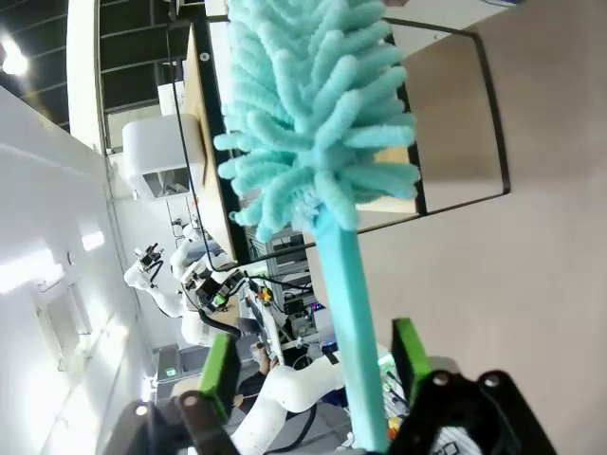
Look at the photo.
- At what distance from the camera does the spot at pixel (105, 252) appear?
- Roughly 186.2 in from the viewpoint.
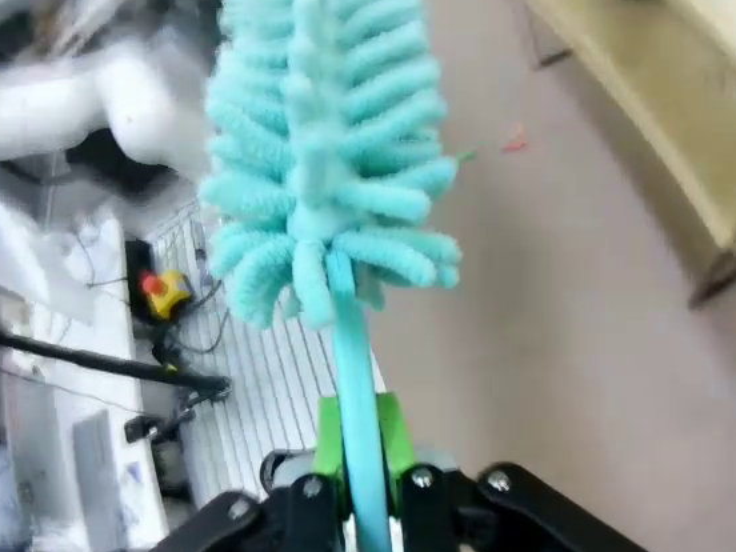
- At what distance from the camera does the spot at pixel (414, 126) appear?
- Roughly 5.9 in from the viewpoint.
